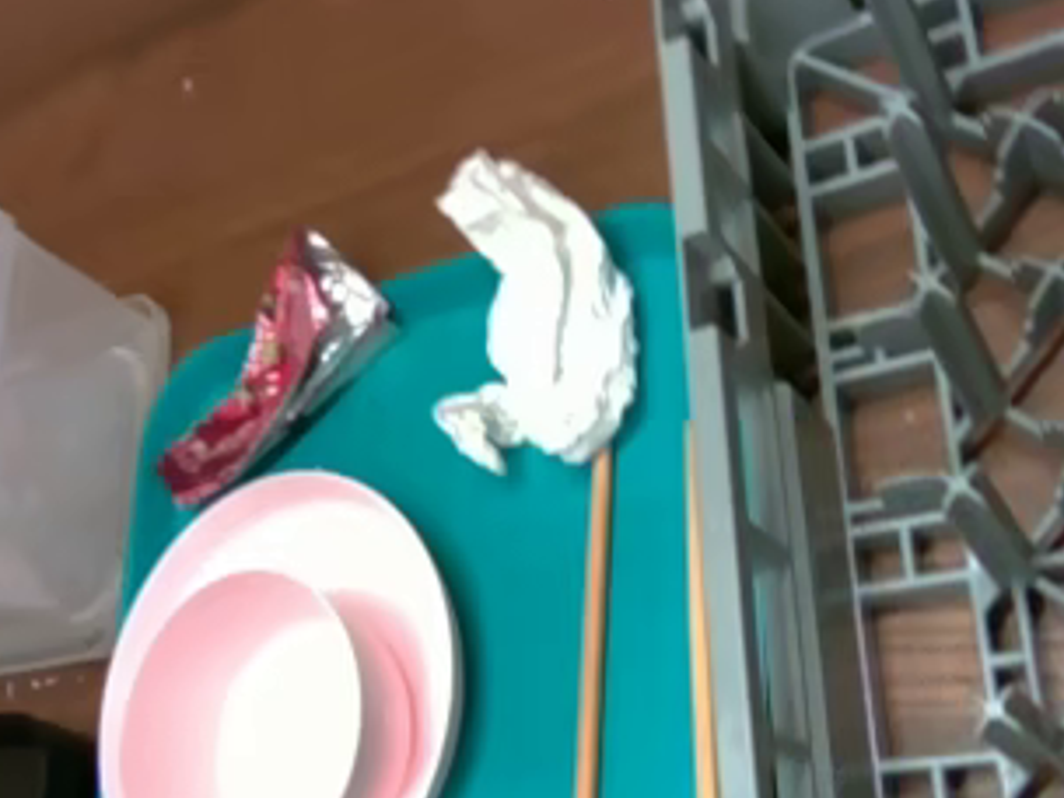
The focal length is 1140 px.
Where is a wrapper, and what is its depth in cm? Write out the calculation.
Position in the image: (278, 358)
Endpoints: (216, 495), (351, 269)
Size in pixels = √((351 − 216)² + (495 − 269)²) = 263 px
Physical size ≈ 11.7 cm
Distance from the camera = focal length × physical size / size in pixels = 1140 × 11.7 / 263 = 50.7 cm
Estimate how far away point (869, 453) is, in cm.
36.8
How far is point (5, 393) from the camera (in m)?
0.475
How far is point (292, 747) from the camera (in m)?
0.443
